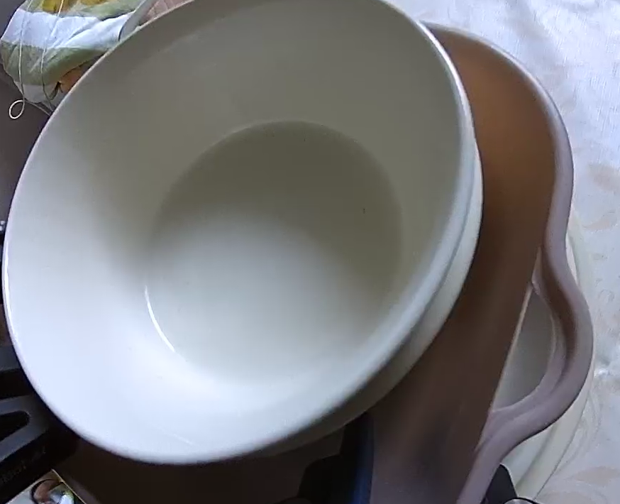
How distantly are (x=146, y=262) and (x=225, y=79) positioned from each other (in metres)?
0.063

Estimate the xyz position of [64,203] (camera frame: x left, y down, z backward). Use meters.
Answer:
(0.072, -0.016, -0.112)

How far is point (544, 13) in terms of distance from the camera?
18.9cm

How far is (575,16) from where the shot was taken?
0.599 ft

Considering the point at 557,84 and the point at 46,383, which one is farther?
the point at 557,84

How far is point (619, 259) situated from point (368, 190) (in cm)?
10.6

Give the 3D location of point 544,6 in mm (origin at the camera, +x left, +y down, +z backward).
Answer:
(-120, -145, -191)

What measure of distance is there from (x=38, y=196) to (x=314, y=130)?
3.40 inches

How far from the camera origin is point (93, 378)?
92mm

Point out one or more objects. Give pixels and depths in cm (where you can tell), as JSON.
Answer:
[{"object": "pink wavy-edged plate", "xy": [515, 201]}, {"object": "cream plate", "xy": [543, 371]}, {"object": "top bowl", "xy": [259, 228], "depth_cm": 13.0}]

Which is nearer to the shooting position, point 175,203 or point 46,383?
point 46,383

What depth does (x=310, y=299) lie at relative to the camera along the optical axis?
11.6 centimetres

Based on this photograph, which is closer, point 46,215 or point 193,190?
point 46,215

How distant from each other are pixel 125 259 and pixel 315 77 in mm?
80

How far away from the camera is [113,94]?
118 millimetres

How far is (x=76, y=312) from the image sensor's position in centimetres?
10.3

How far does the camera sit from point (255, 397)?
0.108 meters

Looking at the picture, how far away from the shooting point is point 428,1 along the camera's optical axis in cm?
21.7
